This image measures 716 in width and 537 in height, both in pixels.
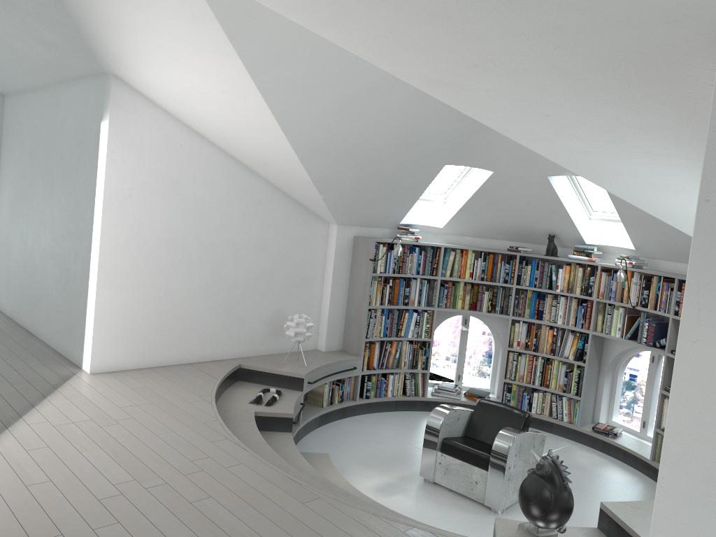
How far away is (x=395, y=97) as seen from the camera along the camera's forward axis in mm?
4961

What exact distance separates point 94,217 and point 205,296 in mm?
1294

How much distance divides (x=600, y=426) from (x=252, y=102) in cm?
524

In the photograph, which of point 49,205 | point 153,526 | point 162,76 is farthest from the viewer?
point 49,205

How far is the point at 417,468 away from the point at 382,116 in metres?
3.28

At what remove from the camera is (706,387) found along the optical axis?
223 centimetres

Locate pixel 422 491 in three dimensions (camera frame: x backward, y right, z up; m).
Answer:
(-5.40, 0.56, -2.10)

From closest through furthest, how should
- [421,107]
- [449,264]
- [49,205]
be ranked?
[421,107]
[49,205]
[449,264]

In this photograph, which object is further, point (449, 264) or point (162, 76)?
point (449, 264)

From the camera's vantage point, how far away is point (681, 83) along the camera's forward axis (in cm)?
255

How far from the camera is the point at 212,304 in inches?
245

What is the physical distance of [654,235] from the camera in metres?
6.36

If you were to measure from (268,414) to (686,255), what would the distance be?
4.42 meters

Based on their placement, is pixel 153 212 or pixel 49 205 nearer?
pixel 153 212

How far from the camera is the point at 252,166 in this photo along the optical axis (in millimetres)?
6230

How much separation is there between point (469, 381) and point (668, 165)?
72.9ft

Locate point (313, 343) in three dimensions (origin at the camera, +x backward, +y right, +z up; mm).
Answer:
(-7205, -516, -1090)

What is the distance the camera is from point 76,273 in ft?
18.8

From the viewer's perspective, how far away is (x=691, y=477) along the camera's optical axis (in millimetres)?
2261

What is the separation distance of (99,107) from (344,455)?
392 centimetres

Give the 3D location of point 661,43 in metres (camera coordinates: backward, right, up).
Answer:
(-2.38, 1.17, 0.79)

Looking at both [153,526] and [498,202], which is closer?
[153,526]

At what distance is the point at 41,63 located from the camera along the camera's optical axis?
19.1ft
